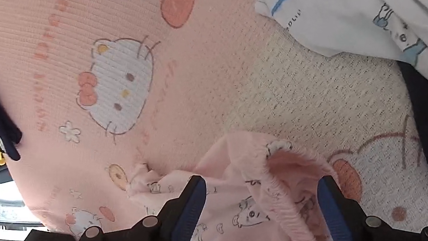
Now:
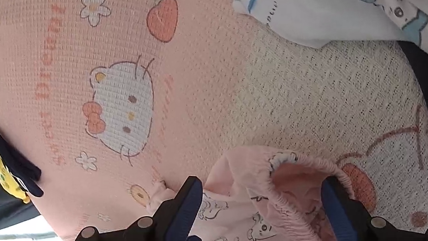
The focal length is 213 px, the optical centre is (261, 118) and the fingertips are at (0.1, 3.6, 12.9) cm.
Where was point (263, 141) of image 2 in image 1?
[263, 132]
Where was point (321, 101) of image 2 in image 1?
[324, 102]
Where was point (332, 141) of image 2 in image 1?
[328, 138]
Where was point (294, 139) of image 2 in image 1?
[293, 133]
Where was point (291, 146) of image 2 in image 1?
[289, 138]
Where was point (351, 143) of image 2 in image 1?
[345, 141]
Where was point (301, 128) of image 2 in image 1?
[301, 124]
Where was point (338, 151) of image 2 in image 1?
[332, 147]
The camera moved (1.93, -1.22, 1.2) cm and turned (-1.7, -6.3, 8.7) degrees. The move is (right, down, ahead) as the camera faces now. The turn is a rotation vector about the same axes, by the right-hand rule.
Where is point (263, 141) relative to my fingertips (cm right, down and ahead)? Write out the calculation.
Match in image 1: (263, 132)
Lens distortion: small
With the camera's turn undone = (263, 132) rotated by (1.7, 6.3, -8.7) degrees = (288, 124)
Disparity in x = 288 - 263 = 25 px
Pixels from centre = 288 - 261 = 27 px
Depth = (focal length * move right - pixels from centre * move ahead) / disparity = (213 * 1.93 - 27 * 1.2) / 25 = (411.09 - 32.4) / 25 = 378.69 / 25 = 15.1 cm
Right of the camera = (x - centre x) * depth / focal length = (263 - 261) * 15.1 / 213 = 0.1 cm
Down from the camera = (y - centre y) * depth / focal length = (141 - 118) * 15.1 / 213 = 1.6 cm
From the fingertips = (right, down, depth) - fingertips = (0.1, 1.6, 15.1) - (0.1, 3.6, 12.9) = (0.0, -2.0, 2.2) cm
Would closing now pinch that exact spot? no
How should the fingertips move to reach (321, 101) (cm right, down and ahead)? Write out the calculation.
Match in image 1: (324, 102)
Lens distortion: small
With the camera's turn undone = (324, 102) rotated by (1.7, 6.3, -8.7) degrees = (347, 83)
Disparity in x = 347 - 321 = 26 px
Pixels from centre = 347 - 261 = 86 px
Depth = (focal length * move right - pixels from centre * move ahead) / disparity = (213 * 1.93 - 86 * 1.2) / 26 = (411.09 - 103.2) / 26 = 307.89 / 26 = 11.8 cm
Right of the camera = (x - centre x) * depth / focal length = (321 - 261) * 11.8 / 213 = 3.3 cm
Down from the camera = (y - centre y) * depth / focal length = (101 - 118) * 11.8 / 213 = -0.9 cm
From the fingertips = (right, down, depth) - fingertips = (3.3, -0.9, 11.8) - (0.1, 3.6, 12.9) = (3.2, -4.5, -1.1) cm
Would closing now pinch that exact spot? no
